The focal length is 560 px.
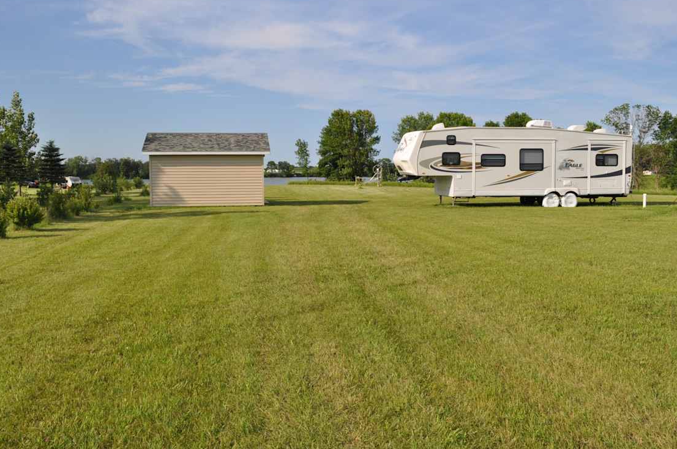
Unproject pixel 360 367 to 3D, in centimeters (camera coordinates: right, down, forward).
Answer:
(16, 104, 411)

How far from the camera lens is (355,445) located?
3.02m

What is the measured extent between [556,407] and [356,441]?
130cm

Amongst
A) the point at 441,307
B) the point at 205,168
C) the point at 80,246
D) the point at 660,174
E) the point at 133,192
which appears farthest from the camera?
the point at 660,174

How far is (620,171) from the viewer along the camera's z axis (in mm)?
21523

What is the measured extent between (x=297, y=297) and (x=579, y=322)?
2.85 metres

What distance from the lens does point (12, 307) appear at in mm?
5809

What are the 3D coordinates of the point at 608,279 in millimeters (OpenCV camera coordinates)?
(3310, 677, 6899)

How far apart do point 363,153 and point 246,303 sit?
66.9 metres

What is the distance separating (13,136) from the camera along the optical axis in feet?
105

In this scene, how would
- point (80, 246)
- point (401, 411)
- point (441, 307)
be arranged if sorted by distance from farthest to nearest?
point (80, 246)
point (441, 307)
point (401, 411)

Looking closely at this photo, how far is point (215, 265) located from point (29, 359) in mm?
3997

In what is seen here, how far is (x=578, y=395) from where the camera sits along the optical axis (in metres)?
3.61

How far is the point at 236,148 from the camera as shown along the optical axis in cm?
2328

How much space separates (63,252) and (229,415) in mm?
7404

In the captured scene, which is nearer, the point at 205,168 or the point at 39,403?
the point at 39,403

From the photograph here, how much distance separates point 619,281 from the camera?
6.81 meters

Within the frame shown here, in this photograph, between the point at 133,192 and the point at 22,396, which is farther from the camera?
the point at 133,192

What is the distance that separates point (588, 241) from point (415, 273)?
4.54 m

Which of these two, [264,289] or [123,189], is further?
[123,189]

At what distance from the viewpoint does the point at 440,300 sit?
603cm

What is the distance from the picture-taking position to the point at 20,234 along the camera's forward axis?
1245cm

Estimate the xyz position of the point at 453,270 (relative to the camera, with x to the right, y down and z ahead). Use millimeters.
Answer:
(1581, 623, 7715)
